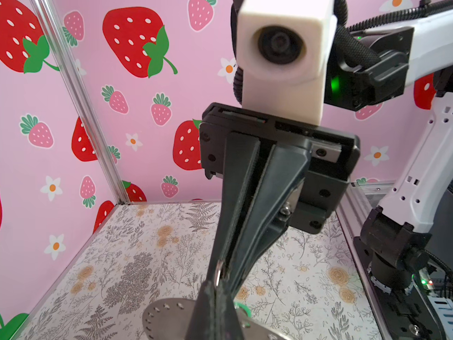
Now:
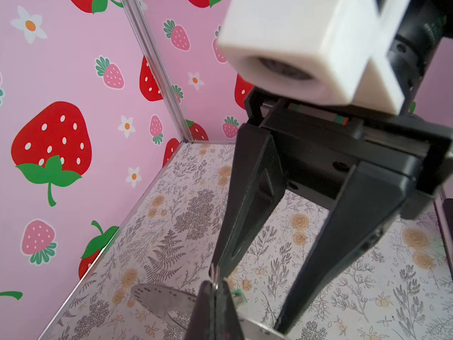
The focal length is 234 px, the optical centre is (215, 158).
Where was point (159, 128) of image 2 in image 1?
[91, 189]
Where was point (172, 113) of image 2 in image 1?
[107, 174]
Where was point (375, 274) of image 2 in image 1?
[311, 316]
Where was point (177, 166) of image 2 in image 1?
[111, 231]
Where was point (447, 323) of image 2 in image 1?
out of view
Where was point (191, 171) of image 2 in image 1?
[127, 234]
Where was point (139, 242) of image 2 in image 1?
[55, 329]
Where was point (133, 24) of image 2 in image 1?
[69, 86]
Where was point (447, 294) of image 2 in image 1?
[370, 324]
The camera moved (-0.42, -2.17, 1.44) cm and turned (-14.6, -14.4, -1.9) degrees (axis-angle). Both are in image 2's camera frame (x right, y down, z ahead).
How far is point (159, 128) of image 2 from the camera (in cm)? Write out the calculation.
In image 1: (91, 189)
Lens distortion: small
With the camera's turn undone = (91, 189) rotated by (14.6, 14.4, 1.9) degrees = (159, 126)
Parallax in y = 126 - 128 = -2 px, too small to triangulate
Depth by eye ~ 83.8 cm
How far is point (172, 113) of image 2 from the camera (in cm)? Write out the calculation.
In image 1: (107, 174)
Lens distortion: small
With the camera's turn undone = (107, 174) rotated by (14.6, 14.4, 1.9) degrees = (172, 112)
Parallax in y = 112 - 113 = -1 px, too small to triangulate
Depth by eye ~ 88.7 cm
